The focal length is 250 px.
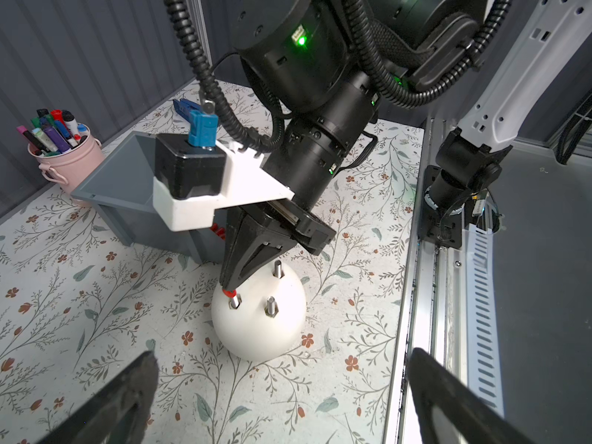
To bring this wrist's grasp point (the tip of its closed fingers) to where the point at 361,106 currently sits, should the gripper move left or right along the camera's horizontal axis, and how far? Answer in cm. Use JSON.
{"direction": "right", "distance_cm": 5.4}

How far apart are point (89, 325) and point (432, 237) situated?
1.871 feet

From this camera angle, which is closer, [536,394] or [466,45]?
[466,45]

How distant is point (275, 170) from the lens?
0.20 meters

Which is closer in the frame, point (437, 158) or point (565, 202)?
point (437, 158)

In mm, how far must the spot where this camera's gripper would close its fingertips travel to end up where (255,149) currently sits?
114

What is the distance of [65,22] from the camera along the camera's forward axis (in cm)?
45.9

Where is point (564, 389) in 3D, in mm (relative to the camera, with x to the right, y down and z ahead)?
(342, 200, 344)

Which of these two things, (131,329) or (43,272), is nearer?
(131,329)

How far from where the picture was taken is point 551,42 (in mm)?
300

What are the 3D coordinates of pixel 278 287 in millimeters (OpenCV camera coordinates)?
(-21, 68, 277)

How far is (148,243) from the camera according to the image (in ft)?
1.36

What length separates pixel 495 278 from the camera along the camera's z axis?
1.418 ft

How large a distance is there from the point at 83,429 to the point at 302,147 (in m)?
0.18

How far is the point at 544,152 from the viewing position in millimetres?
642

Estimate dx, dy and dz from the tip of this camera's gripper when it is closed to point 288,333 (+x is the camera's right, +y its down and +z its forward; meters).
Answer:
(-0.003, 0.066, 0.182)

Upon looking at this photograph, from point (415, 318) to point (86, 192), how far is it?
510 mm

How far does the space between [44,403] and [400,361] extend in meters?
0.46

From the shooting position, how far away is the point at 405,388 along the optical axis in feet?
1.09

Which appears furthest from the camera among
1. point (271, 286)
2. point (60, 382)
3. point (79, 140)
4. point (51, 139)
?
point (79, 140)

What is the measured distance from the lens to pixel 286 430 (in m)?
0.29

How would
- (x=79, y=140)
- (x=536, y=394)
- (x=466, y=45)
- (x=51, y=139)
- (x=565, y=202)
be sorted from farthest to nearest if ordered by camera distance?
(x=565, y=202)
(x=79, y=140)
(x=51, y=139)
(x=536, y=394)
(x=466, y=45)

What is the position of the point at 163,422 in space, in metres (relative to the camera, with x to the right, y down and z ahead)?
(-0.159, 0.224, 0.287)

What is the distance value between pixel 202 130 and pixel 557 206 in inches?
27.69

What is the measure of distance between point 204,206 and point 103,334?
34.0 cm

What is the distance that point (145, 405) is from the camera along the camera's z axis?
8.4 centimetres

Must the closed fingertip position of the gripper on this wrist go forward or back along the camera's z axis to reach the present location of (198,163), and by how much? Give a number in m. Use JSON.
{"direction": "forward", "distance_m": 0.030}
